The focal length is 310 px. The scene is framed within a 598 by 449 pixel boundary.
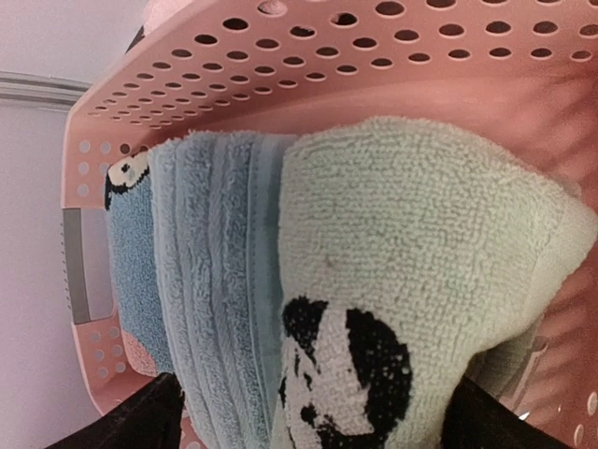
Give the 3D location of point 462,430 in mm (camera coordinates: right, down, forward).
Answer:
(46, 58, 72)

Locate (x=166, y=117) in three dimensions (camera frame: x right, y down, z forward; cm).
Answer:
(-8.7, -7.3, 17.4)

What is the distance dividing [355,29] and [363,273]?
0.073 m

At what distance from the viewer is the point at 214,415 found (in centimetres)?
11.8

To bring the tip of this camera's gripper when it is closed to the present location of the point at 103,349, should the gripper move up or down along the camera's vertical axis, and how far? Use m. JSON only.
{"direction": "down", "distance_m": 0.034}

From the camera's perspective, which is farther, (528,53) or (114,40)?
(114,40)

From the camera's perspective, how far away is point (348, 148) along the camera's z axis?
0.239 feet

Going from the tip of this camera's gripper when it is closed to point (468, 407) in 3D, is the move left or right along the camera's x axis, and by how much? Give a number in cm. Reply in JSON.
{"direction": "right", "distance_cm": 4.5}

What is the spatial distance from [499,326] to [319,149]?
60 millimetres

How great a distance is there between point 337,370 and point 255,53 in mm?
106

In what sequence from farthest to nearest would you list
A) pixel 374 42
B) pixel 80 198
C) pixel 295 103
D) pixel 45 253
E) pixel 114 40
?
1. pixel 114 40
2. pixel 45 253
3. pixel 80 198
4. pixel 295 103
5. pixel 374 42

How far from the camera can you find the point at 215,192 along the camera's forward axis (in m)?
0.105

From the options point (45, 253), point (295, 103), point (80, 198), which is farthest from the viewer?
point (45, 253)

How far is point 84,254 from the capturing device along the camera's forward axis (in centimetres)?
18.0

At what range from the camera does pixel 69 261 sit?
0.173 metres

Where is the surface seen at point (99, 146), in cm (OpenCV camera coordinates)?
(-14.1, -6.0, 17.7)

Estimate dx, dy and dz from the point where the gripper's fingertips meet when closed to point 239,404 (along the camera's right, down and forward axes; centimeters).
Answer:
(-2.8, 1.4, 1.7)

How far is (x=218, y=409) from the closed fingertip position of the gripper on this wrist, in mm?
49

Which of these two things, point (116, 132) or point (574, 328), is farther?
point (116, 132)

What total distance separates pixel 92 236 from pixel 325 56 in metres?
0.187

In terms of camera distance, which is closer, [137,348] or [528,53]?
[528,53]

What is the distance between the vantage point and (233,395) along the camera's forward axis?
4.36 inches

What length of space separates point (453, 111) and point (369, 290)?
9.1 cm

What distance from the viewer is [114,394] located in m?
0.182

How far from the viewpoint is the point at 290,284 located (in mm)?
85

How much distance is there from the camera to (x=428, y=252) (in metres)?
0.061
